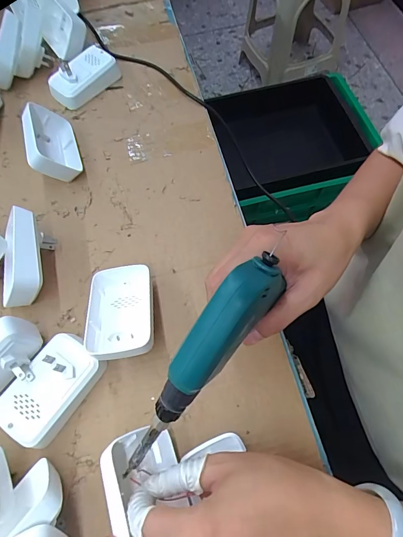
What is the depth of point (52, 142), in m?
0.397
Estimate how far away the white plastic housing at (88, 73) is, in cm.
46.9
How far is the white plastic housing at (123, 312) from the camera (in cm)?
33.4
